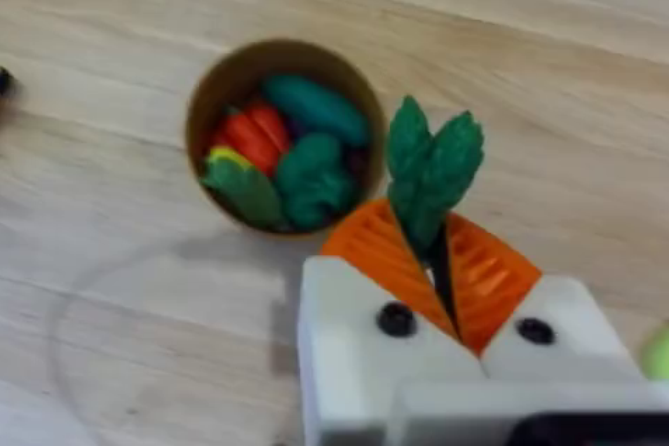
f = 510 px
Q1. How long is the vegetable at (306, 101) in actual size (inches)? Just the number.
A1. 3.4

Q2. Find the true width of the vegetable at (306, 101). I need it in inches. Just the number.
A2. 1.3

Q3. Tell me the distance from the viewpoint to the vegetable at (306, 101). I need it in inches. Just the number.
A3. 14.4

